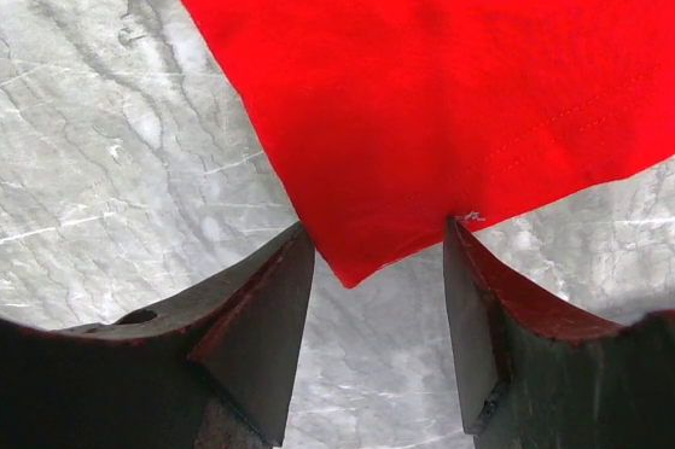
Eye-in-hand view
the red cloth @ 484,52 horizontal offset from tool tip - 2.9cm to the right
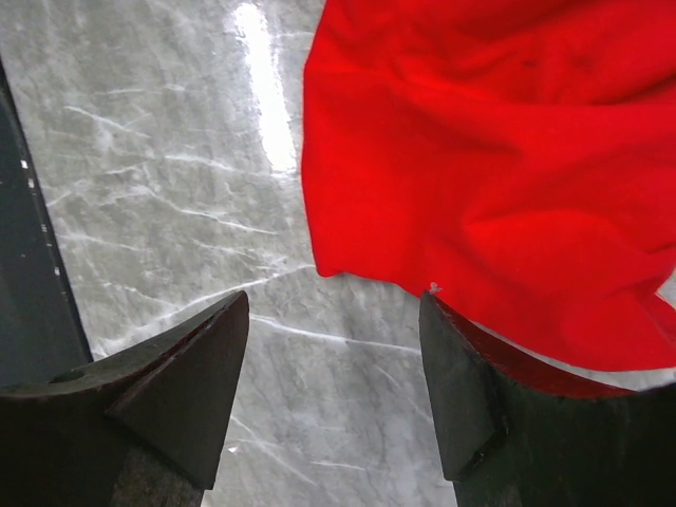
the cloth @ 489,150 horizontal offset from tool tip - 5.7cm to the right
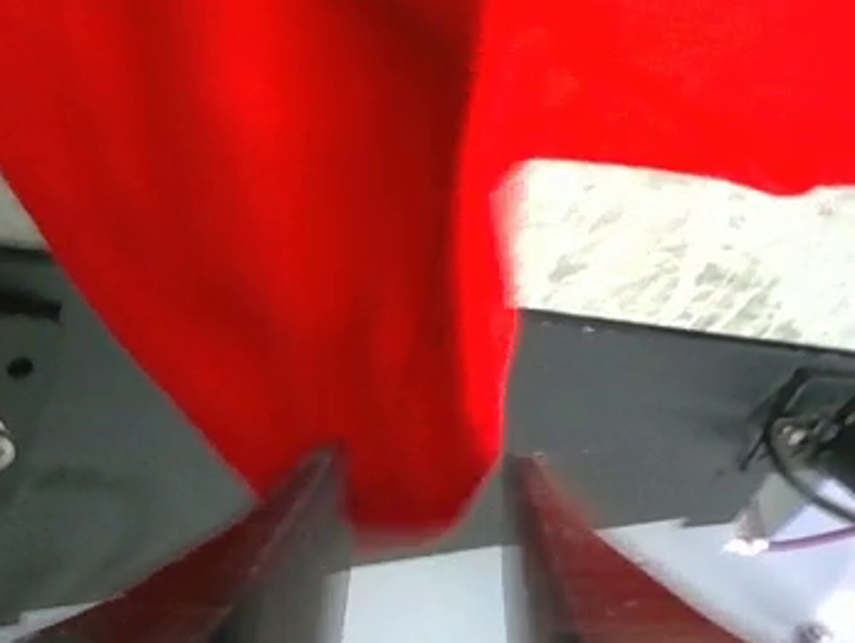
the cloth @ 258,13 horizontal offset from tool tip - 3.7cm to the left
